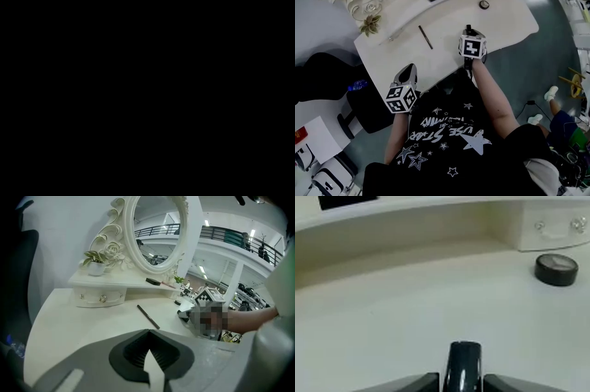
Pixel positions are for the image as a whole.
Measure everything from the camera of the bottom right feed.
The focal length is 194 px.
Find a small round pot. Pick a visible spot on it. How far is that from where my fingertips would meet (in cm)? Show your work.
Where the fingertips would meet: at (452, 372), depth: about 10.7 cm
Small round pot: at (557, 267), depth: about 20.1 cm
Ahead = object depth - fingertip depth = 20.1 - 10.7 = 9.4 cm
Right of the fingertips: about 10.9 cm
Down from the fingertips: about -6.8 cm
Total distance = sqrt(ahead^2 + right^2 + down^2) = sqrt(9.4^2 + 10.9^2 + (-6.8)^2) = 15.9 cm
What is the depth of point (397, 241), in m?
0.309
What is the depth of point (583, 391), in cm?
10.3
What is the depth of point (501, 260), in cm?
25.9
